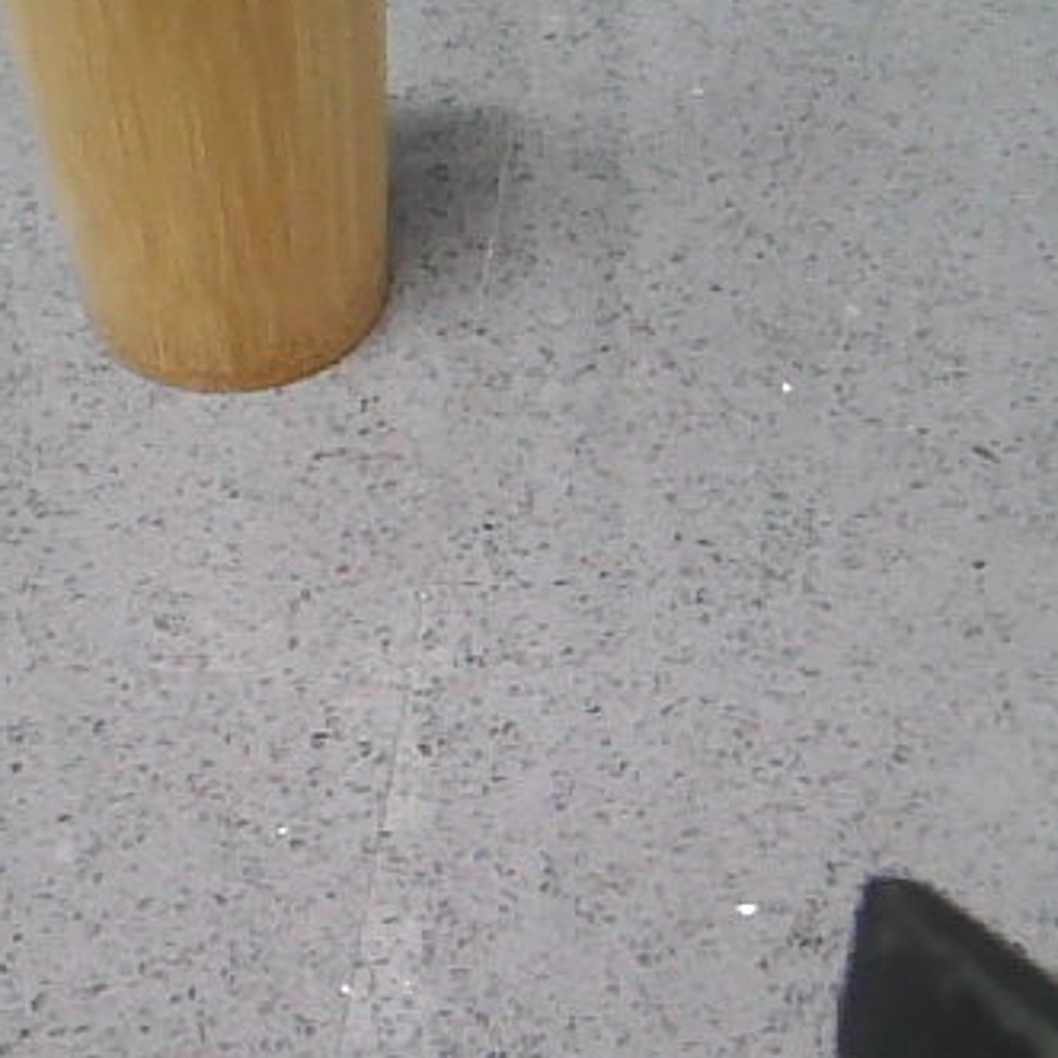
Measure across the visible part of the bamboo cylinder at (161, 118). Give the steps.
True size ≈ 7.5 cm
Endpoints: (37, 120), (385, 115)
Size in pixels = √((385 − 37)² + (120 − 115)²) = 348 px
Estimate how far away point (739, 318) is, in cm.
39.8
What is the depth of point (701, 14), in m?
0.47
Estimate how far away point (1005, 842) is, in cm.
30.9
